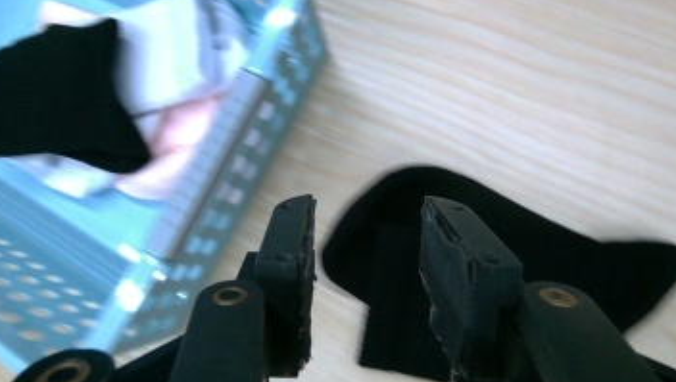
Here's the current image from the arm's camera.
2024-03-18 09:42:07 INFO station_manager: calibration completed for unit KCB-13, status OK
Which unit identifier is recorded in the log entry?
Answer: KCB-13
Tell me the distance from the viewpoint to the black sock @ <540, 252>. (in centimetres)
Answer: Close to 20.5 centimetres.
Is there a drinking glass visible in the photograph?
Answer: No, there is not.
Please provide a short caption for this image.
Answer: Robotic gripper handling laundry
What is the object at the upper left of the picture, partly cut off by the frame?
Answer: It is a light blue plastic basket with perforated sides.
Tell me if point <561, 215> is beyond 10 centimetres from the camera. True or false?
Answer: true
